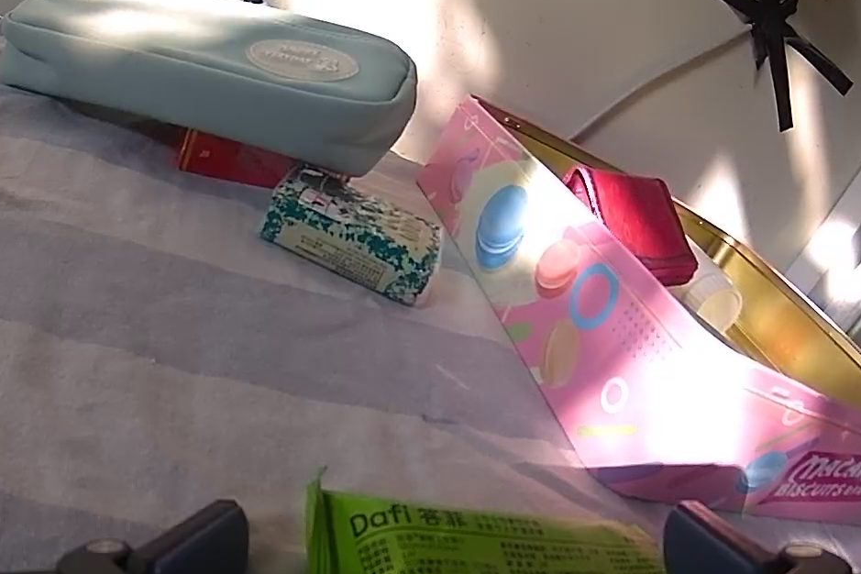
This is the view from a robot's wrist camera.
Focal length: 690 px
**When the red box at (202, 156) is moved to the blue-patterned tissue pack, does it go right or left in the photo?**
right

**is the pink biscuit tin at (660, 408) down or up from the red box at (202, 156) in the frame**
down

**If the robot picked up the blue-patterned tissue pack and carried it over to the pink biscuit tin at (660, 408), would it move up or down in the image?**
down

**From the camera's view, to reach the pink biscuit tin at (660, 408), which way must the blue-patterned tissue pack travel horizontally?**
right

